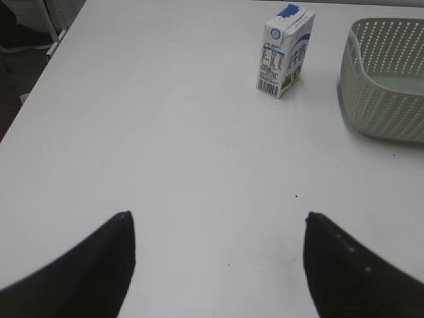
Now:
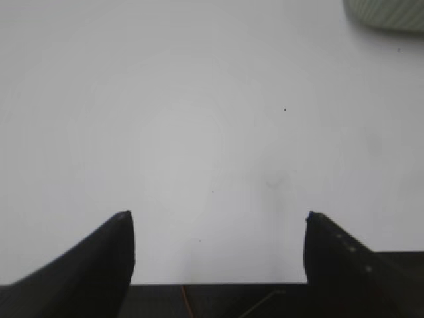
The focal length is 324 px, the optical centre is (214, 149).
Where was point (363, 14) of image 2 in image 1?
[359, 124]
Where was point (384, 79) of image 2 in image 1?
[383, 178]
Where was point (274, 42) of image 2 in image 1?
[286, 141]
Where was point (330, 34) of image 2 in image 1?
[333, 139]
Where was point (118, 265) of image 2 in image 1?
on the gripper
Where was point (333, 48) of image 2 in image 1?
[336, 150]
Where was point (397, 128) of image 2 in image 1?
[399, 220]
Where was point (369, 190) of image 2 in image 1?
hidden
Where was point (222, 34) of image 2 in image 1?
[242, 132]
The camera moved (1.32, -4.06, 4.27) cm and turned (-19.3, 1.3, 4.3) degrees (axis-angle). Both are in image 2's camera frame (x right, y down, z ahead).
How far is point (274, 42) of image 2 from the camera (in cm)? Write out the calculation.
Same point in image 1: (286, 141)
Lens distortion: small
With the camera's turn undone = (286, 141) rotated by (19.3, -1.3, -4.3) degrees = (278, 21)
Parallax in y = 21 - 42 = -21 px
Pixels from centre = 21 - 149 = -128 px
Depth = (focal length * move down - pixels from centre * move ahead) / parallax = (324 * (-4.06) - (-128) * 4.27) / (-21) = (-1315.44 - (-546.56)) / (-21) = -768.88 / (-21) = 36.6 cm
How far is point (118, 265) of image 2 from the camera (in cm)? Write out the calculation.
Same point in image 1: it moves with the camera, so can't triangulate
Depth ~ 10.3 cm
